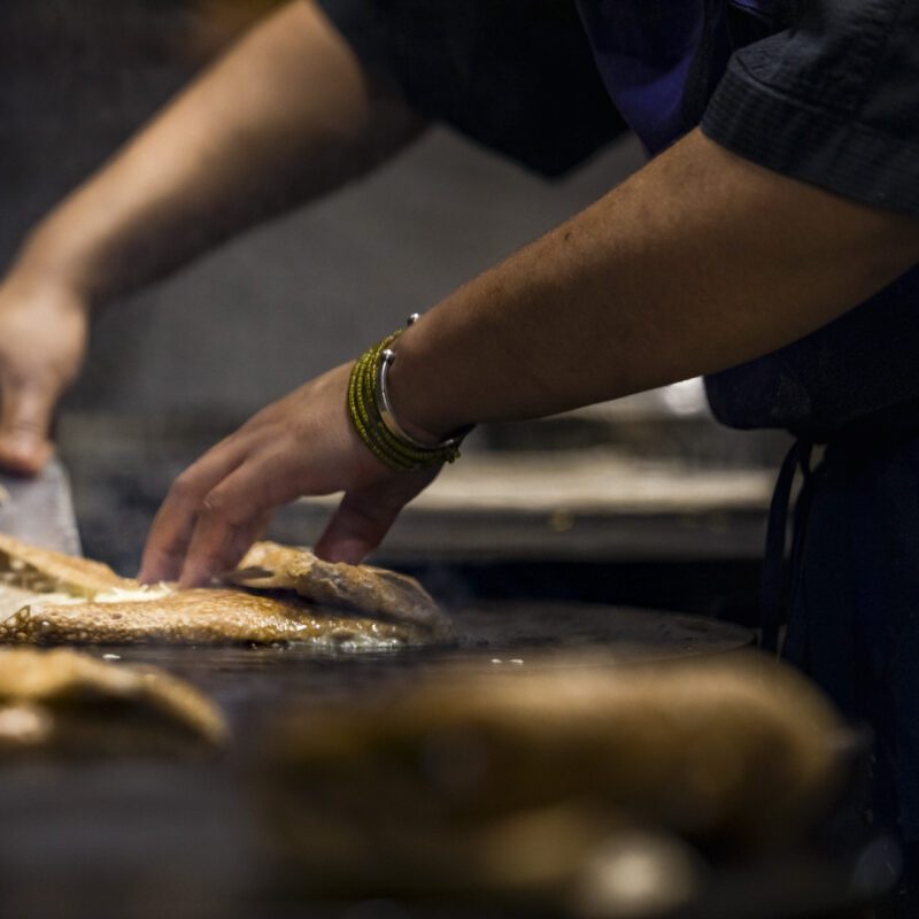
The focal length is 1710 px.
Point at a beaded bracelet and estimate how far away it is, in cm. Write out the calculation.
Position in the image: (385, 419)
Opposite edges: (358, 357), (422, 469)
Apparent size = sqrt((422 - 358)^2 + (469 - 357)^2) = 129 px
Real size: about 6.1 cm
Distance from the camera = focal length * real size / apparent size = 1710 * 6.1 / 129 = 80.9 cm
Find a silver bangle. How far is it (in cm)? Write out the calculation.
Position in the image: (391, 412)
Opposite edges: (380, 353), (422, 449)
Apparent size = sqrt((422 - 380)^2 + (449 - 353)^2) = 105 px
Real size: about 4.9 cm
Distance from the camera = focal length * real size / apparent size = 1710 * 4.9 / 105 = 79.8 cm
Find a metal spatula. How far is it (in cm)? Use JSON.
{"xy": [23, 503], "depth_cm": 102.1}
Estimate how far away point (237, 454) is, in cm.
83.7
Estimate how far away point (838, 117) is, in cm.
65.1
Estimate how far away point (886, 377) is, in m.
0.787
